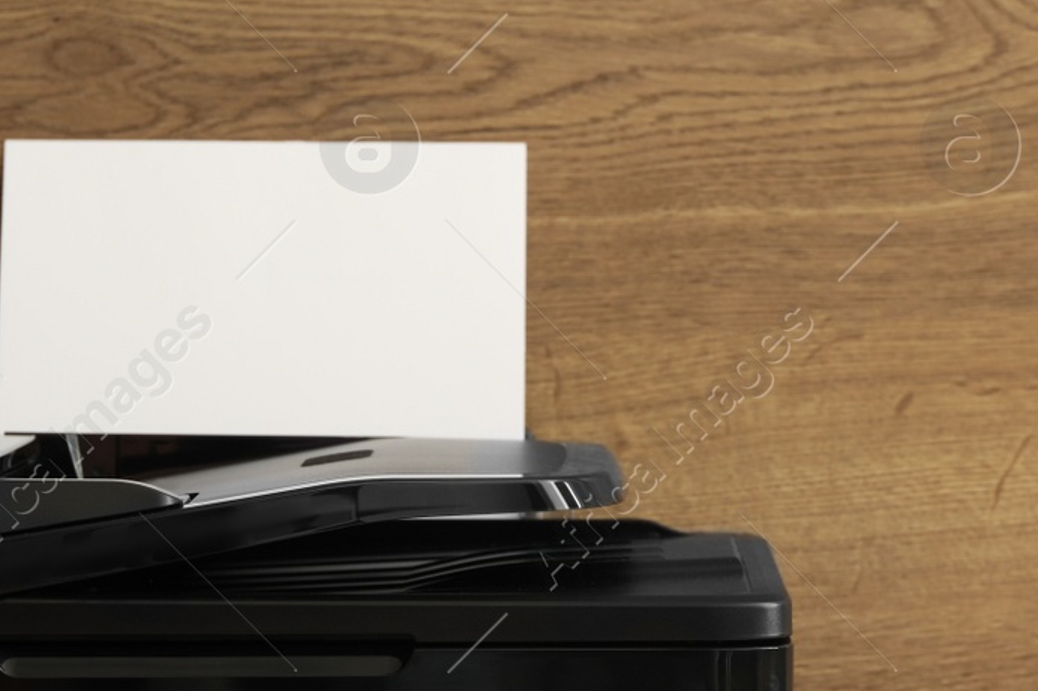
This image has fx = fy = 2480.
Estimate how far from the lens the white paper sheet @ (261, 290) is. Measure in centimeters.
About 111.9 centimeters.
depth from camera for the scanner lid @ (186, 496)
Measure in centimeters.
About 90.3 centimeters.
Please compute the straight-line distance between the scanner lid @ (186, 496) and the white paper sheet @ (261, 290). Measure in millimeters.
About 234 millimeters.
